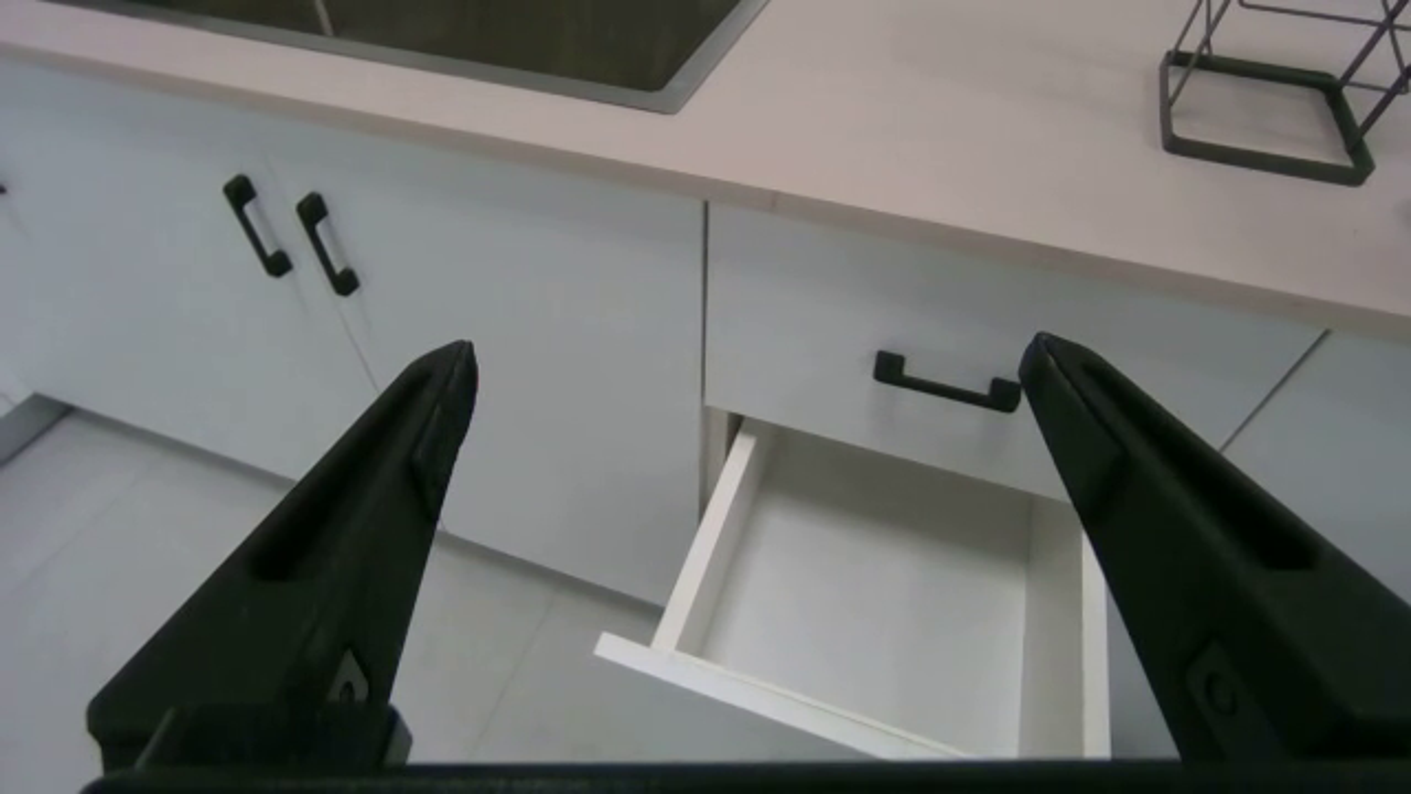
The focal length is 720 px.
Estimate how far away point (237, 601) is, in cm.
7.4
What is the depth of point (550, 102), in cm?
51.7
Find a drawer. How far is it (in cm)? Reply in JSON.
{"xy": [885, 620], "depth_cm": 69.2}
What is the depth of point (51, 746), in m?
0.91
